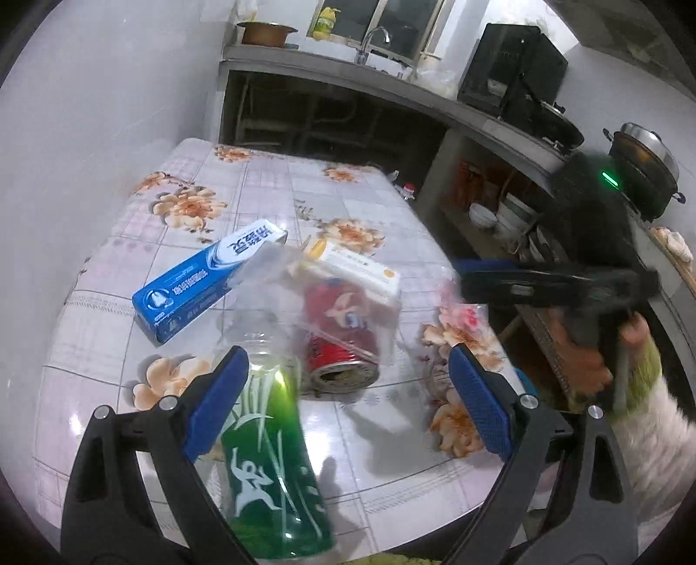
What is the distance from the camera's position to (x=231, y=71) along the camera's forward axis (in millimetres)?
785

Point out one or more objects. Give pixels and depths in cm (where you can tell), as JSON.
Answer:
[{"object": "floral-cloth table", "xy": [270, 191], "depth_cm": 47.3}, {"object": "pink wrapper", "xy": [465, 317], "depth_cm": 36.5}, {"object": "red can", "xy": [339, 334], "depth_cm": 20.6}, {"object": "clear plastic bag", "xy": [278, 278]}, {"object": "blue toothpaste box", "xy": [204, 283], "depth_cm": 23.4}, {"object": "concrete counter", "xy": [391, 87], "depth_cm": 92.3}]

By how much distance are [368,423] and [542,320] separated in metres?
0.701

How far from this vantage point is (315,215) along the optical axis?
45.3 centimetres

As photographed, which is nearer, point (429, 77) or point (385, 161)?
point (429, 77)

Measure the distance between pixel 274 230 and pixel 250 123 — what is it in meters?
1.370

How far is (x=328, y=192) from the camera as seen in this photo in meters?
0.539

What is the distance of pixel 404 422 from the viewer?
228 millimetres

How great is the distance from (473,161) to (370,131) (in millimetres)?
620

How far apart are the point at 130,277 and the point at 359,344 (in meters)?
0.267

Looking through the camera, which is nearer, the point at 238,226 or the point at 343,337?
the point at 343,337

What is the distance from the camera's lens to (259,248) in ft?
0.969

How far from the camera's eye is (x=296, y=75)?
0.836 m

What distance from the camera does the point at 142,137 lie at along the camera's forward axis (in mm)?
339

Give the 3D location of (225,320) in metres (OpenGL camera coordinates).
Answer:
(-0.128, -0.045, -0.253)

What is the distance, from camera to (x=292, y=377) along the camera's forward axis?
17.4 cm

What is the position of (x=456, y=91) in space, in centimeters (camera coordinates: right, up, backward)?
(55.0, 95.1, -105.0)
